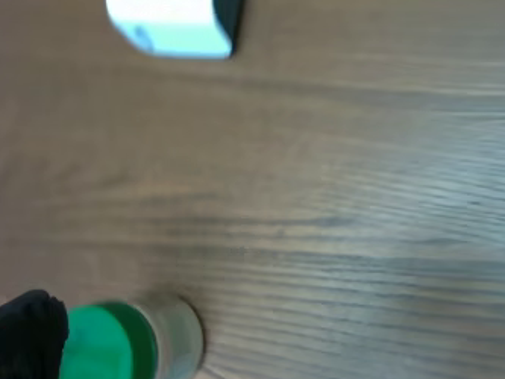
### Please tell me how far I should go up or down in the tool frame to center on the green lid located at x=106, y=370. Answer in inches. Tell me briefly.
Move 6.2 inches down.

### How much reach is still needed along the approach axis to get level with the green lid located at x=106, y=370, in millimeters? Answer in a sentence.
The approach-axis offset between the TCP and the green lid located at x=106, y=370 is 121 millimeters.

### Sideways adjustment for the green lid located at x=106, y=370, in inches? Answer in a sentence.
Measured left/right from the fingertips, the green lid located at x=106, y=370 sits 4.6 inches left.

